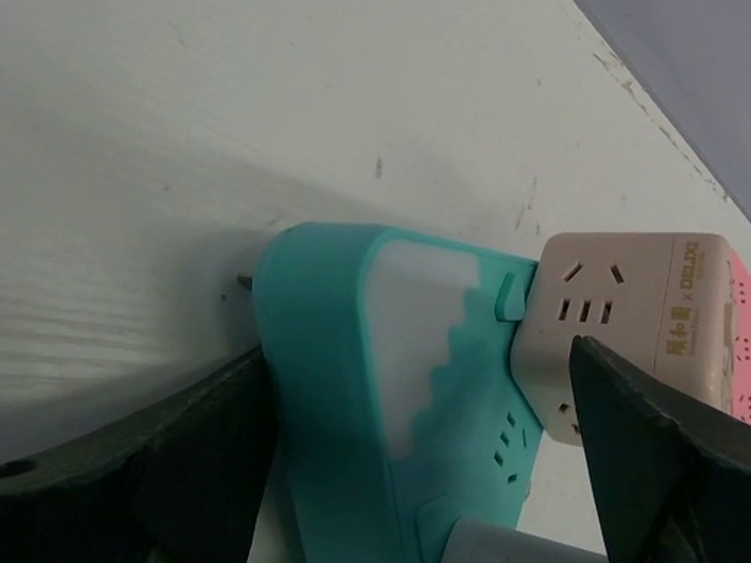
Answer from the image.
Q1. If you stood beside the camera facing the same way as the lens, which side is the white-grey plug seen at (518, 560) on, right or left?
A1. right

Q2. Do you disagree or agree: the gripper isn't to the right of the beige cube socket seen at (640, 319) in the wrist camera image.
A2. agree

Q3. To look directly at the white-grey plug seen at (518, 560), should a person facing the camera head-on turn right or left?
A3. left

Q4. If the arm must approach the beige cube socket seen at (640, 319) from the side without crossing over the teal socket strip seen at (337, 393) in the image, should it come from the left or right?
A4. right

